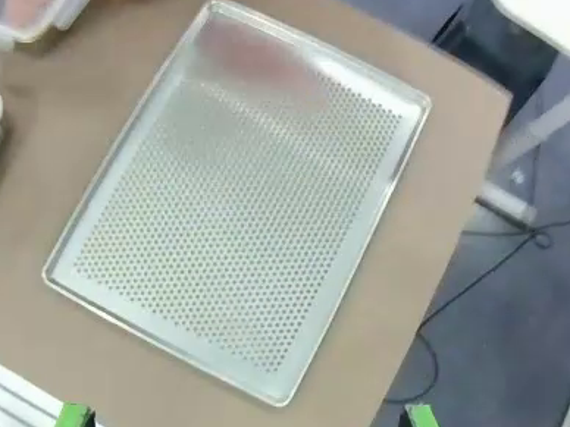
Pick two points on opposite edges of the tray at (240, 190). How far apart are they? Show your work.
True size ≈ 31.0 cm
Edges: (123, 134), (361, 257)
Size in the image = √((361 - 123)² + (257 - 134)²) = 268 px
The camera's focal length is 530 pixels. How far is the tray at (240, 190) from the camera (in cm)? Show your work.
Depth = focal length · true size / size in the image = 530 · 31.0 / 268 = 61.3 cm
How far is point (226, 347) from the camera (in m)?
0.57
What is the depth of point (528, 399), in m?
1.45
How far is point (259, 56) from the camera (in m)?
0.62
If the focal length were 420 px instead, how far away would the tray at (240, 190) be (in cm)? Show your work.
Depth = focal length · true size / size in the image = 420 · 31.0 / 268 = 48.6 cm
